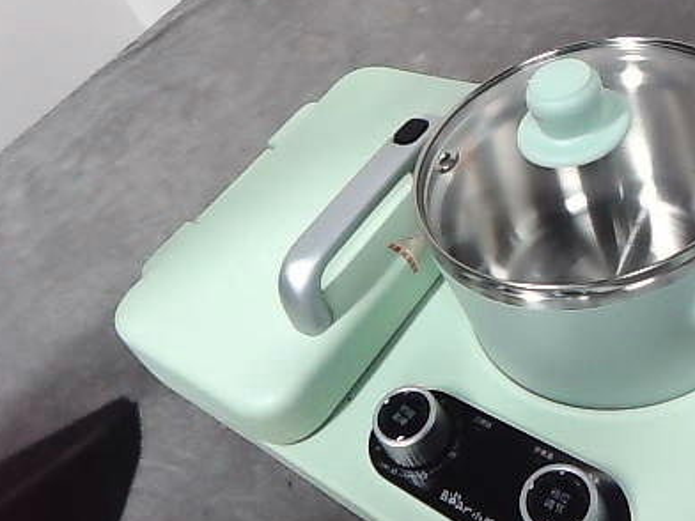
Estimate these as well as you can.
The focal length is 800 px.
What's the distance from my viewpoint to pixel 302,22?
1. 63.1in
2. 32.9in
2
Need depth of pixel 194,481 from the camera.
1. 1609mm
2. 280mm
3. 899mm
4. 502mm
4
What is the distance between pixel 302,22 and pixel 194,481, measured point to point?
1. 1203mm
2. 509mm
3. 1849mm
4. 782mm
2
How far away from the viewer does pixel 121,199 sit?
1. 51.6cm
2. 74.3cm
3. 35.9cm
2
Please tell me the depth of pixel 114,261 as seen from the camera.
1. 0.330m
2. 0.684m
2
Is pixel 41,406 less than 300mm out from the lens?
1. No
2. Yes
1
